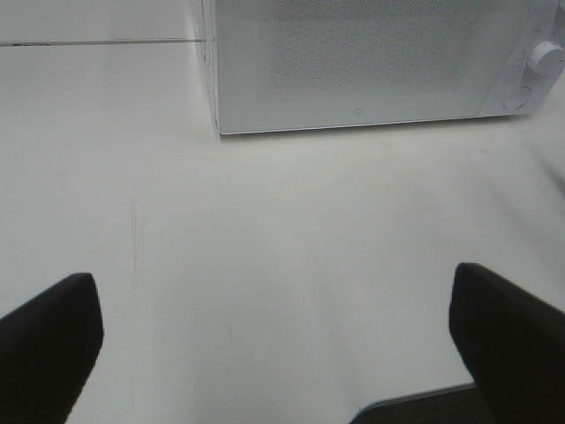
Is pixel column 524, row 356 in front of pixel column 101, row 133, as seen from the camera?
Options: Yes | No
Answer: Yes
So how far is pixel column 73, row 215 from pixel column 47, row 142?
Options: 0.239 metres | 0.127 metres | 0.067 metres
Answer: 0.127 metres
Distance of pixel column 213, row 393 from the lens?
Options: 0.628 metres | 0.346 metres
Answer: 0.346 metres
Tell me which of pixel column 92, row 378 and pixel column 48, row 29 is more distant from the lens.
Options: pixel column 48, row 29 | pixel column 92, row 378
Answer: pixel column 48, row 29
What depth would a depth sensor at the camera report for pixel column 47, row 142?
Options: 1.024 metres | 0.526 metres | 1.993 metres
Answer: 0.526 metres
